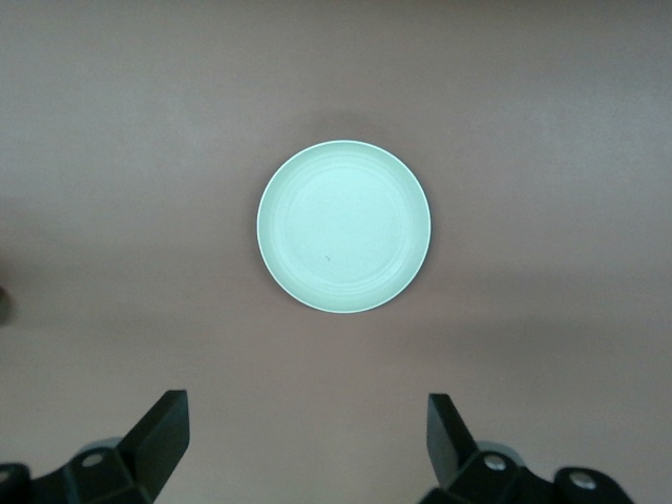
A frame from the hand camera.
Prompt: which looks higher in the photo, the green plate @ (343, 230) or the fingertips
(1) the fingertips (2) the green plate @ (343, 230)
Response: 2

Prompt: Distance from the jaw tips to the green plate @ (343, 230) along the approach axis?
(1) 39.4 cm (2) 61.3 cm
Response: 1

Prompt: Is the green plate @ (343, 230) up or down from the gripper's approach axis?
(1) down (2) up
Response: 2

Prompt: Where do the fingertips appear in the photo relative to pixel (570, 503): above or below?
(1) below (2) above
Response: 2

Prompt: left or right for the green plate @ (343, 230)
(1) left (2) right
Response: 2

